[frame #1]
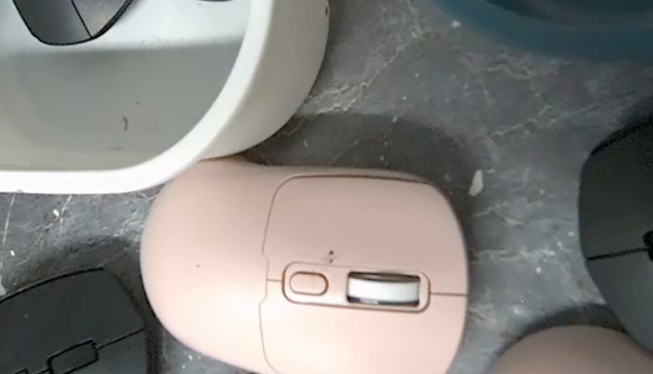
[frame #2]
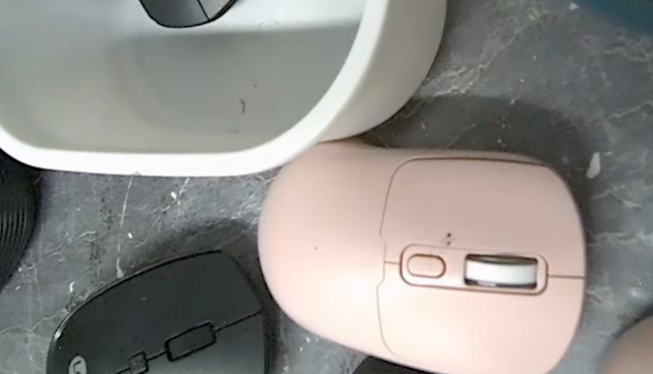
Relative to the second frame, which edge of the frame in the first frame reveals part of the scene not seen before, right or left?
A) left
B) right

B)

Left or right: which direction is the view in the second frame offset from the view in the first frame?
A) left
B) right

A)

